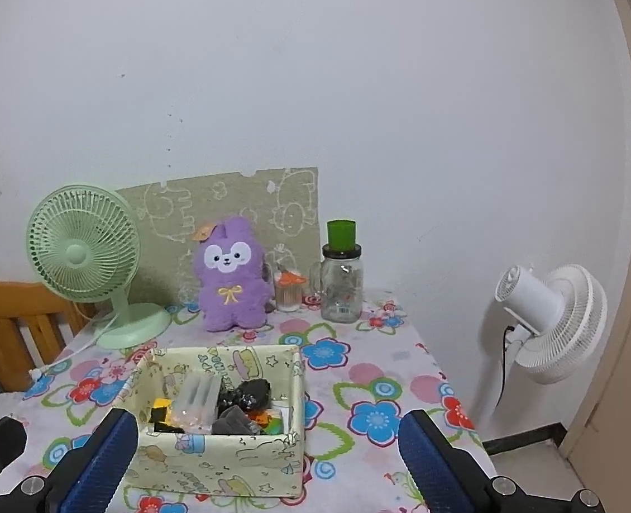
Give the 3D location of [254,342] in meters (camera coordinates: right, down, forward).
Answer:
(-0.106, 0.150, 0.584)

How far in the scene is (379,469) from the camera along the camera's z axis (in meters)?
0.32

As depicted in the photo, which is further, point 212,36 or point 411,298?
point 411,298

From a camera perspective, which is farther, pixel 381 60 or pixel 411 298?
pixel 411 298

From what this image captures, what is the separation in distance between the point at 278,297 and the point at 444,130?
520 millimetres

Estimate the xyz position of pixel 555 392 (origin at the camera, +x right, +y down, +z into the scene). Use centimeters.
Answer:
(91.8, 43.8, 98.0)

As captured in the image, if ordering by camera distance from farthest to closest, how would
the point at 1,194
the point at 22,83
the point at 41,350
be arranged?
the point at 41,350 → the point at 1,194 → the point at 22,83

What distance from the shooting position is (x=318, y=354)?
0.55 meters

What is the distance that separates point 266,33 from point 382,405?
70.9cm

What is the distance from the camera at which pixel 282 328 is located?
0.63 metres

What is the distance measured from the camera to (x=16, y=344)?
69.1 cm

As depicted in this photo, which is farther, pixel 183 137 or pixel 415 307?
pixel 415 307

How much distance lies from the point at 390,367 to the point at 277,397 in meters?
0.19

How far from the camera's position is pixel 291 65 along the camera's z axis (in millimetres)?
630

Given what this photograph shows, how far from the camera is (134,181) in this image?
2.158 ft

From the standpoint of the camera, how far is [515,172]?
738mm

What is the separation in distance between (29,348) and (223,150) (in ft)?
2.60

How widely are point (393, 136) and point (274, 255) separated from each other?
36.7 centimetres

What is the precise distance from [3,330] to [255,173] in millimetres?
849

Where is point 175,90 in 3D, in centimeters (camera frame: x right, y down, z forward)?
(-27.0, -35.7, 61.5)

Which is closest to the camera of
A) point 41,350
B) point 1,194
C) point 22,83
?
point 22,83

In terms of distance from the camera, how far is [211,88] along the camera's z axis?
2.046 ft

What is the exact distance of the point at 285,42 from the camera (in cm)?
61.3
